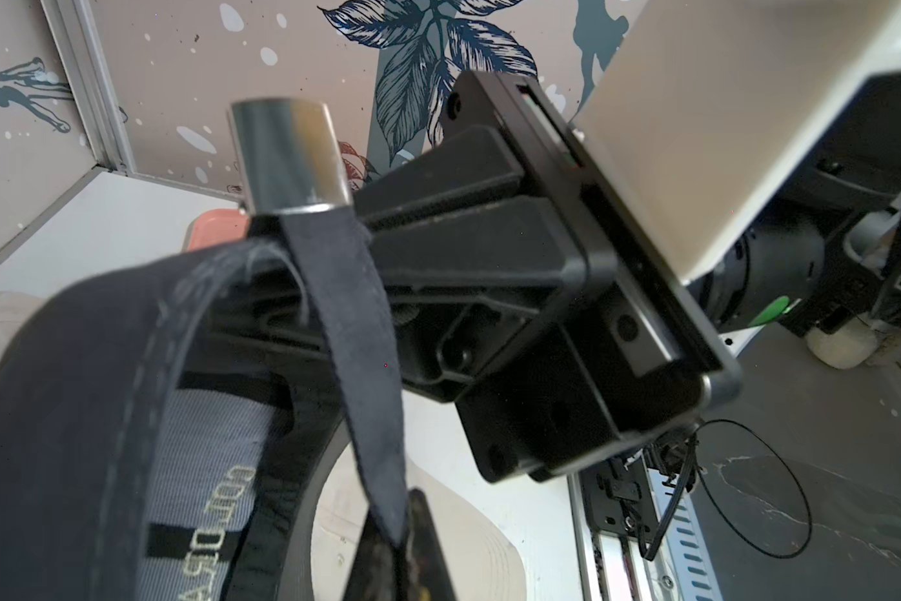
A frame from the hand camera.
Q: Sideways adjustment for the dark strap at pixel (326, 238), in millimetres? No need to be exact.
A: Left by 12 mm
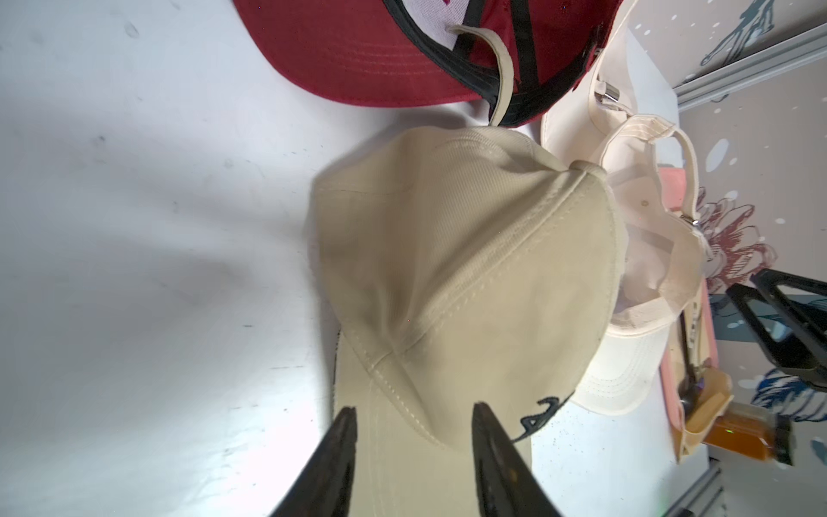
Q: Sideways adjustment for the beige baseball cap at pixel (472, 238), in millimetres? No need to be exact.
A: Right by 26 mm
